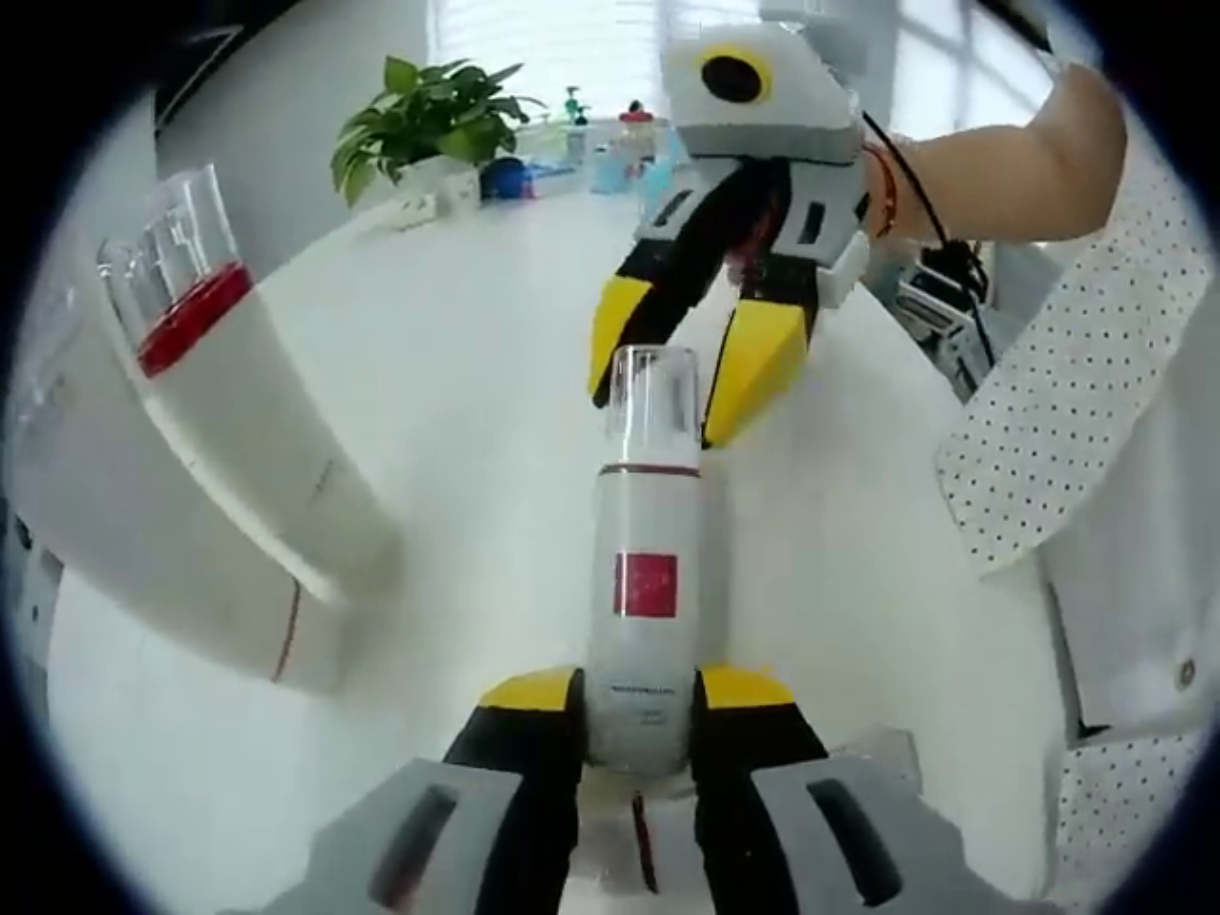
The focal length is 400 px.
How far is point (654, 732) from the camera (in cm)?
8.9
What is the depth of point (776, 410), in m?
0.196
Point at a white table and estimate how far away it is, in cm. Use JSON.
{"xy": [458, 344], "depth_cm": 24.2}
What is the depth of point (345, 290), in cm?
35.1
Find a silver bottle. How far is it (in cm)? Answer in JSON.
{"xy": [645, 572], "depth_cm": 10.0}
